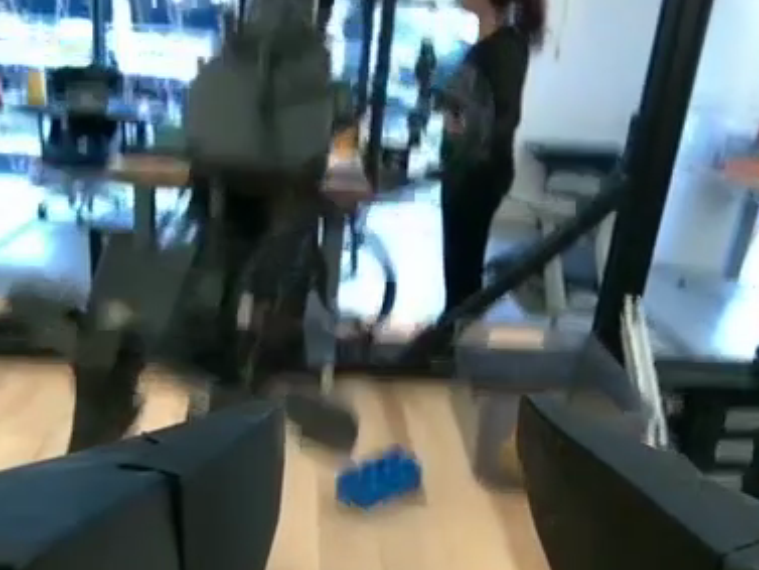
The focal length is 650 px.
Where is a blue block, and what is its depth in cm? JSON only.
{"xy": [385, 478], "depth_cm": 51.1}
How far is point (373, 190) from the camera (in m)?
1.972
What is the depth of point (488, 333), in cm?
69.1
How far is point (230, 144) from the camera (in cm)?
26.3
